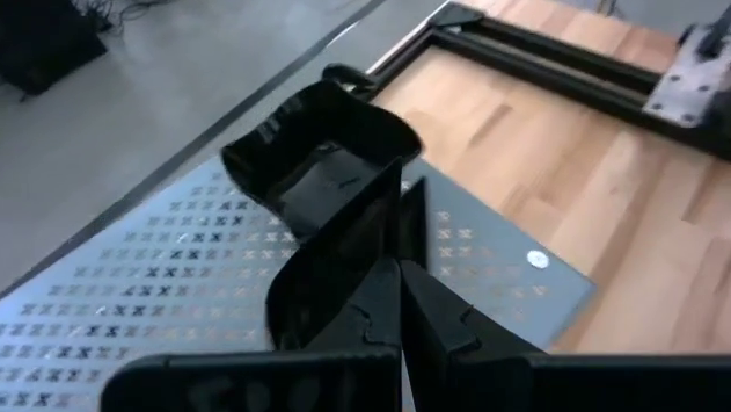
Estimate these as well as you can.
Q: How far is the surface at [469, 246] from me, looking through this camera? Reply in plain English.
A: As far as I can tell, the surface at [469, 246] is 20.5 centimetres from the camera.
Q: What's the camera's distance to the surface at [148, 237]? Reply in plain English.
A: The distance from the camera to the surface at [148, 237] is 23.6 centimetres.
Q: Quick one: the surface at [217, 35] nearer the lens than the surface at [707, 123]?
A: No
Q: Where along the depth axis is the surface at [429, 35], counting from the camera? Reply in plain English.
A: The z-distance from the camera to the surface at [429, 35] is 53.2 centimetres.
